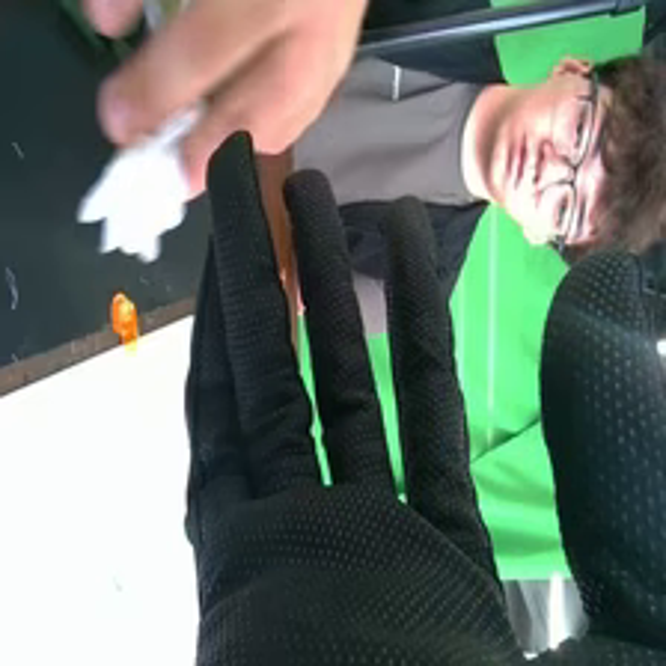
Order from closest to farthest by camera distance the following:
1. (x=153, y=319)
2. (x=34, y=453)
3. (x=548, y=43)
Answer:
(x=34, y=453) < (x=153, y=319) < (x=548, y=43)

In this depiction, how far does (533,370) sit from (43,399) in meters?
1.578

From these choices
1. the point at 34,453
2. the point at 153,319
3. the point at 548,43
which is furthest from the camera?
the point at 548,43

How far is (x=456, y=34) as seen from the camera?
457 millimetres

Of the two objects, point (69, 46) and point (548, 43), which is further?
point (548, 43)

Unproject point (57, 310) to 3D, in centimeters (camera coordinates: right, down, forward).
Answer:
(-12.9, -0.5, 15.4)

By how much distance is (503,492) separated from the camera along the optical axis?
1511 millimetres

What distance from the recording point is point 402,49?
47.5cm

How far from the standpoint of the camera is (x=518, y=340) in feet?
4.584

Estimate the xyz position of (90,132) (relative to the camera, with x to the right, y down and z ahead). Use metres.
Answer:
(-0.125, -0.057, 0.169)

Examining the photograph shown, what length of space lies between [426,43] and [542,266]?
113.9 centimetres

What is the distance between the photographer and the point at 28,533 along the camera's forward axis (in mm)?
143

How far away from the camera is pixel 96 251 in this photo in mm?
173

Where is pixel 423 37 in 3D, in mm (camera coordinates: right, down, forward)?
(122, -230, 465)

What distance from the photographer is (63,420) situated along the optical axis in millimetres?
157

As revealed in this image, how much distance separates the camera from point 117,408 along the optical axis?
187 mm

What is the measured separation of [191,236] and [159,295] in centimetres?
4.5

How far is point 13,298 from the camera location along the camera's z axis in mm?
136

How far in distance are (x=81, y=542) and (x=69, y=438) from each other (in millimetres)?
31

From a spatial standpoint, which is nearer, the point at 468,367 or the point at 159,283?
the point at 159,283

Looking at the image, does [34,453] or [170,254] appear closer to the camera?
[34,453]

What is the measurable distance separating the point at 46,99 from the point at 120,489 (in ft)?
0.382

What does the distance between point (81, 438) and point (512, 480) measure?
65.29 inches
